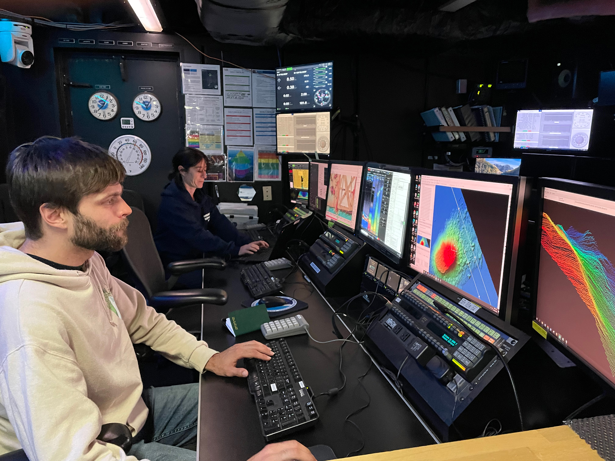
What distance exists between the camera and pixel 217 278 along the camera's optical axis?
84.3 inches

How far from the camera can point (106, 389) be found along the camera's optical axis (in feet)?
3.41

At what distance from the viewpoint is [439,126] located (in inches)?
149

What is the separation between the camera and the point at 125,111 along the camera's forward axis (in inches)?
141

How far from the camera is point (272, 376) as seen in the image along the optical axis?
1.08m

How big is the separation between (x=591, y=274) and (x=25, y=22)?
14.0 ft

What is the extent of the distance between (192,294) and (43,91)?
2958mm

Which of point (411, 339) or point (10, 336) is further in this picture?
point (411, 339)

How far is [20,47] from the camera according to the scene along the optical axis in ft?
10.3

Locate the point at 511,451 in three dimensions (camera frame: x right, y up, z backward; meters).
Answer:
(0.27, -0.30, -0.50)

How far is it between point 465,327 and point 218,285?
1.38 meters

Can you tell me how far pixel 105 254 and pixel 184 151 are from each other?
928 millimetres

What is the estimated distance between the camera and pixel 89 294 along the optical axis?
103cm

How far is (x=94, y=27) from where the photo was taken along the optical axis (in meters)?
3.33

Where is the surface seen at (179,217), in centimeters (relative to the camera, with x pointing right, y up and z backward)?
(-89, 9, -259)

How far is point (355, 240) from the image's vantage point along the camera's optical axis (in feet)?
5.78

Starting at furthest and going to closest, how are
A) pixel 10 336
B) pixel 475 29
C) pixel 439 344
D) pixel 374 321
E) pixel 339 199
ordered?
pixel 475 29 > pixel 339 199 > pixel 374 321 > pixel 439 344 > pixel 10 336

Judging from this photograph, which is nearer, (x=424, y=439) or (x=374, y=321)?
(x=424, y=439)

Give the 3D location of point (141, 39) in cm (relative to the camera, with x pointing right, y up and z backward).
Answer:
(-153, 176, -344)

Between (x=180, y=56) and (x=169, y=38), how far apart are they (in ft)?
0.57

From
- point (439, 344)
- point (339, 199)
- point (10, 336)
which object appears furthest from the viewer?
point (339, 199)

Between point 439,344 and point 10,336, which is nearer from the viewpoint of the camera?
point 10,336

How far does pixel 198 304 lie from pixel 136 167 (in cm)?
226
